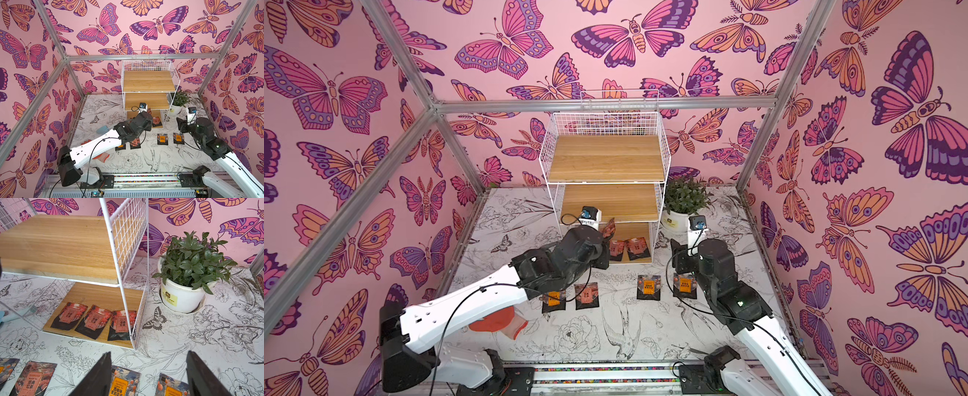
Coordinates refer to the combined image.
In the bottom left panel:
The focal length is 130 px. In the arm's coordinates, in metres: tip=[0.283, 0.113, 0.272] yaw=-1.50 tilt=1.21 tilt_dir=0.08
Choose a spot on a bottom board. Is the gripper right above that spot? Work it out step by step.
Bottom board: at (105, 295)
Where the gripper would land: (151, 395)
Error right in the image: about -0.169 m
Error up in the image: about 0.264 m
Image right, in the arm's axes = (cos(yaw), sin(yaw)) = (cos(-1.50), sin(-1.50)) = (0.071, -0.997)
Image up, in the arm's axes = (-sin(yaw), cos(yaw)) = (0.997, 0.071)
Move = error right * image right + error up * image up = -0.169 * (0.071, -0.997) + 0.264 * (0.997, 0.071) = (0.251, 0.187) m
Target = tip + move = (0.283, 0.113) + (0.251, 0.187) = (0.534, 0.300) m
Length of the move = sqrt(0.251^2 + 0.187^2) = 0.313 m
Lined up (within 0.02 m)? 0.313 >= 0.02, so no
